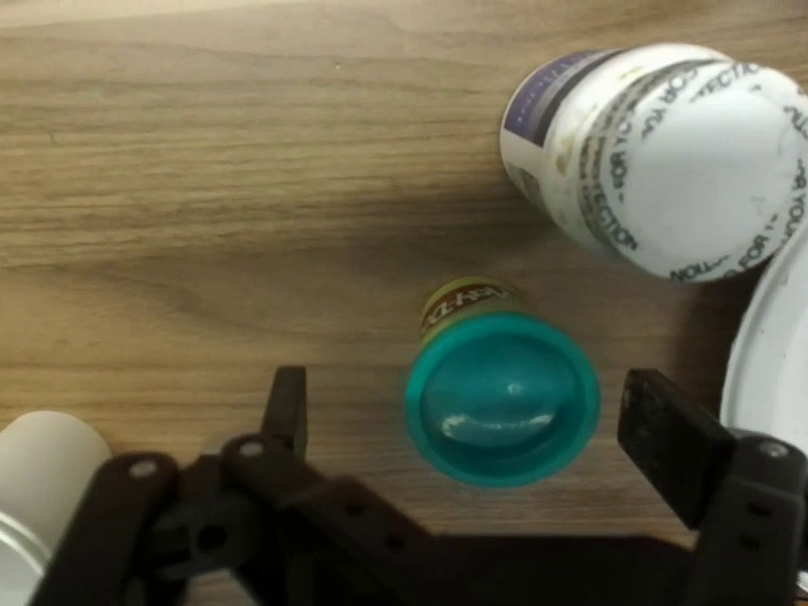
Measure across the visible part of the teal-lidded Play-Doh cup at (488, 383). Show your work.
Real size ≈ 5.0 cm
Edges: (411, 367), (600, 408)
Size in the image = √((600 − 411)² + (408 − 367)²) = 193 px
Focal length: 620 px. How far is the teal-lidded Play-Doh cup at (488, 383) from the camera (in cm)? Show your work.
Depth = focal length × real size / size in the image = 620 × 5.0 / 193 = 16.1 cm
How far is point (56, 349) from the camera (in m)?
0.224
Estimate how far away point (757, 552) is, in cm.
8.3
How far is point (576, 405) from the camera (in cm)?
16.2
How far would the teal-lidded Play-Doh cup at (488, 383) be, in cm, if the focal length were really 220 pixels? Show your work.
Depth = focal length × real size / size in the image = 220 × 5.0 / 193 = 5.7 cm
